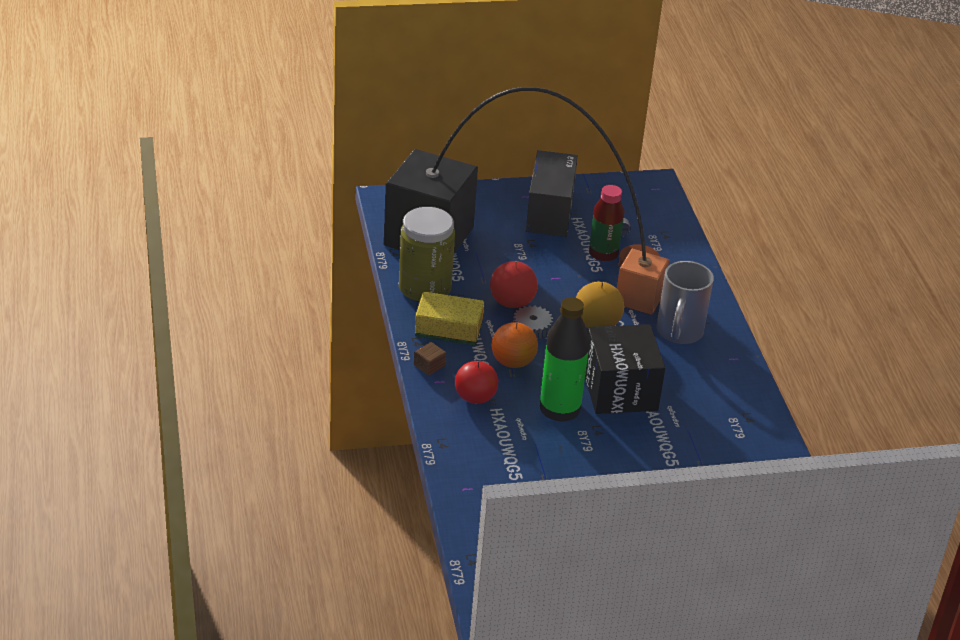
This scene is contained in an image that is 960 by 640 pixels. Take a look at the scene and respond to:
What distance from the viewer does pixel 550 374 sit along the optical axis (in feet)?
7.95

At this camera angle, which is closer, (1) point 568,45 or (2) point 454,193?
(2) point 454,193

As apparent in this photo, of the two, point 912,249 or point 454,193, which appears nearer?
point 454,193

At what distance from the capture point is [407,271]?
262.2 cm

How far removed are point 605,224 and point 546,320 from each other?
20.5 cm

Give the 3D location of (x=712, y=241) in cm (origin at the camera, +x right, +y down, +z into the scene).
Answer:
(53.7, -18.1, 413.4)

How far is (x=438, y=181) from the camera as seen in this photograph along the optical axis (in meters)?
2.69

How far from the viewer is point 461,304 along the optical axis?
2590mm

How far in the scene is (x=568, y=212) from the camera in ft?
9.10

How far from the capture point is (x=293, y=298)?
3874 mm

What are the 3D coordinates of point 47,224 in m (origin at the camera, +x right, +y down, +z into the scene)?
(-0.973, -0.215, 4.027)

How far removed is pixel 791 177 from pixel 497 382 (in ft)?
6.82

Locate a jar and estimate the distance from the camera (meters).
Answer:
(426, 253), 2.588 meters

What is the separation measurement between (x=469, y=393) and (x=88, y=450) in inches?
49.91

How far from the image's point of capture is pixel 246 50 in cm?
467.0

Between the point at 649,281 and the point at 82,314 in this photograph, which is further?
the point at 82,314

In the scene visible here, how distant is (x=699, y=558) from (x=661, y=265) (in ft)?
2.41

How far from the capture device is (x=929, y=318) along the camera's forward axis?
3.96 m
